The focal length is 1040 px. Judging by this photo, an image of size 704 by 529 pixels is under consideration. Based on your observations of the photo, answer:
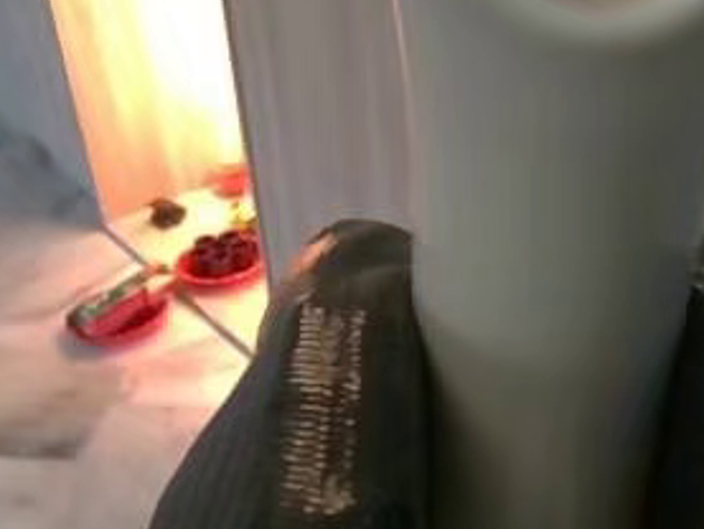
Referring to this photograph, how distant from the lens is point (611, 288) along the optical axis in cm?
6.7

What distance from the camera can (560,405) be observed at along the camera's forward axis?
2.88 inches

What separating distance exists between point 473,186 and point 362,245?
1.7cm

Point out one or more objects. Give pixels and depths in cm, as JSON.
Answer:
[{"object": "broom", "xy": [573, 103], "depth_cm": 6.0}]

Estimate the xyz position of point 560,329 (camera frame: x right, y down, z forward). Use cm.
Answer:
(1.4, 0.4, 6.9)

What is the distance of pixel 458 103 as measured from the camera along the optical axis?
63mm

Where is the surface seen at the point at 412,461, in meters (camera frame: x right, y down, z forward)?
(0.004, 0.012, 0.066)

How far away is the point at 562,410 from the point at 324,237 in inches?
0.94

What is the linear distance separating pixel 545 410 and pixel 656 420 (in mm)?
11

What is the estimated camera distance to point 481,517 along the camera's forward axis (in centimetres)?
8.3

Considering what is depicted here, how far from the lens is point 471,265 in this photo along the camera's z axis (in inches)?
2.71

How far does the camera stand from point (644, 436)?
7.8cm

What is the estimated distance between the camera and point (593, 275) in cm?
6.7

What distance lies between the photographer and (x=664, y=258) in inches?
2.65
